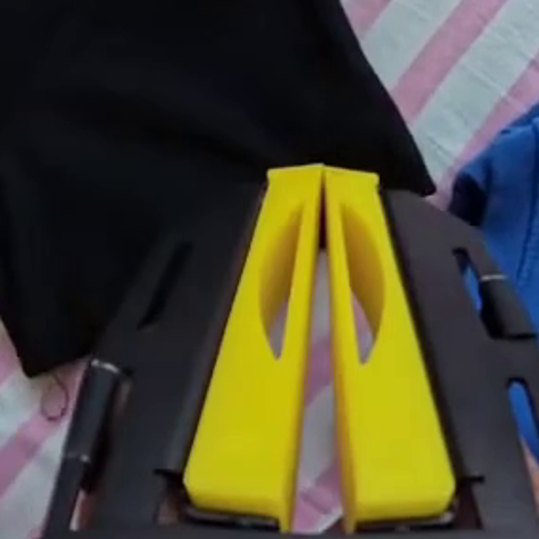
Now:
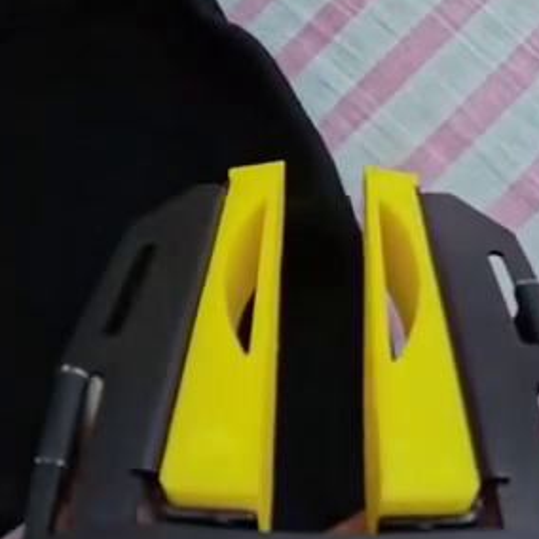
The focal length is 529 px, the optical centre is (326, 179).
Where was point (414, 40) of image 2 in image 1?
out of view
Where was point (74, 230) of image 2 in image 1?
out of view
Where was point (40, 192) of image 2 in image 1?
out of view
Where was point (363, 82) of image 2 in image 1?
out of view
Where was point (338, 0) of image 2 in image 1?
out of view
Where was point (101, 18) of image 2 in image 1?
out of view
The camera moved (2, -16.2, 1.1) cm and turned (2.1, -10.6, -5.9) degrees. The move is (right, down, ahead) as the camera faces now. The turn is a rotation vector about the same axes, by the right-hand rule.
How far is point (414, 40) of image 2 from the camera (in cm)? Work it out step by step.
In image 1: out of view, so can't triangulate
Depth ≈ 23.0 cm
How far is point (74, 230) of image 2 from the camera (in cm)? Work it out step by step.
In image 1: out of view, so can't triangulate
Depth ≈ 25.5 cm
